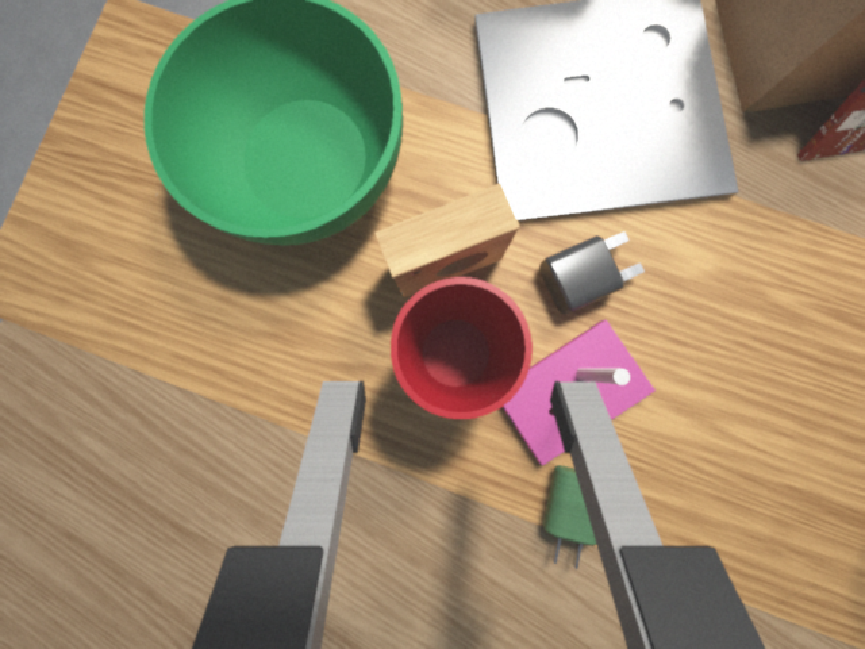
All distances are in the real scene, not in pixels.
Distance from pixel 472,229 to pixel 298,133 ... 155 millimetres
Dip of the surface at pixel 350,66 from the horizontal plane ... 62°
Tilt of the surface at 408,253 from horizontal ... 0°
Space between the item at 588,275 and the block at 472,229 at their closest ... 24 millimetres
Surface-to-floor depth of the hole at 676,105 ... 4 millimetres
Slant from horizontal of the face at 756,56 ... 90°
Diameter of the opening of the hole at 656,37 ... 21 millimetres
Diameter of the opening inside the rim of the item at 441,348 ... 58 millimetres
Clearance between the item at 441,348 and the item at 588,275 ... 46 millimetres
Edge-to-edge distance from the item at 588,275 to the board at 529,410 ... 13 millimetres
